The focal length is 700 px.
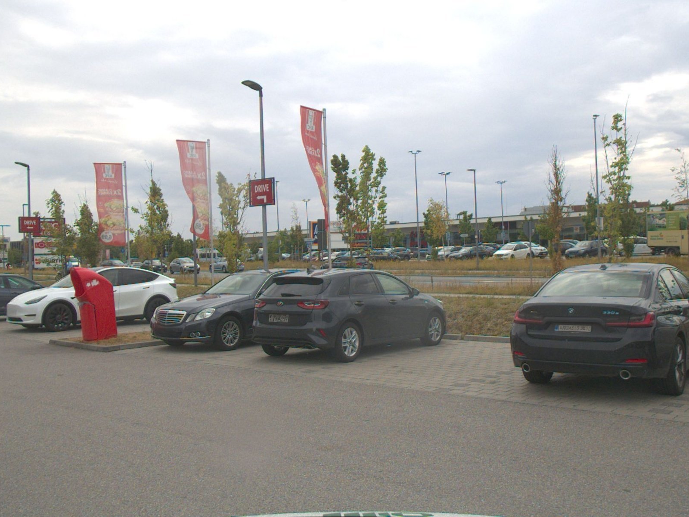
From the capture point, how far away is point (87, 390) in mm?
9131

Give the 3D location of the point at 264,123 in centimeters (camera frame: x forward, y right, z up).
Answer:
(1803, -208, 335)

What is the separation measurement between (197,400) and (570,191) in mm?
21428

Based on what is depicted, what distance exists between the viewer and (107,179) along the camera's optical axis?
34.2m

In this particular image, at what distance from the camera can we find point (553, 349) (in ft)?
25.8

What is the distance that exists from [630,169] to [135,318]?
13486mm

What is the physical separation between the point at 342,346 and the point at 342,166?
2304cm

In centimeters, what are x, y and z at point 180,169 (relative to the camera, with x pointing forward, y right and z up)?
(2833, -670, 346)

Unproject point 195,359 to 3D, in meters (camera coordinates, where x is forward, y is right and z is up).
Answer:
(12.04, -2.58, -1.67)

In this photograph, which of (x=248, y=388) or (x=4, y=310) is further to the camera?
(x=4, y=310)

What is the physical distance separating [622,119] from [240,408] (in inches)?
510

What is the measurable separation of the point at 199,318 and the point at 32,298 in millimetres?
7536

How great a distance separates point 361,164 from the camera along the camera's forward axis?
68.0 ft

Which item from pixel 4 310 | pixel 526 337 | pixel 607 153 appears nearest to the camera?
pixel 526 337

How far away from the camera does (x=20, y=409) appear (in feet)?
26.0

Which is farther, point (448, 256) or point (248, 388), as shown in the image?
point (448, 256)

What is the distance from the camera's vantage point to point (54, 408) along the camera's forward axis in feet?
26.0

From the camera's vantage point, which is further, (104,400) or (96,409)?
(104,400)

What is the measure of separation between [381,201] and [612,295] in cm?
1306

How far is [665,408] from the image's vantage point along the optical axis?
7210 millimetres

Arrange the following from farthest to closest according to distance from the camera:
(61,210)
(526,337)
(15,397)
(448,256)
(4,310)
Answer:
(448,256) → (61,210) → (4,310) → (15,397) → (526,337)

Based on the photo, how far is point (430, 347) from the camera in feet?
42.3

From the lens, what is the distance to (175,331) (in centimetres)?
1279
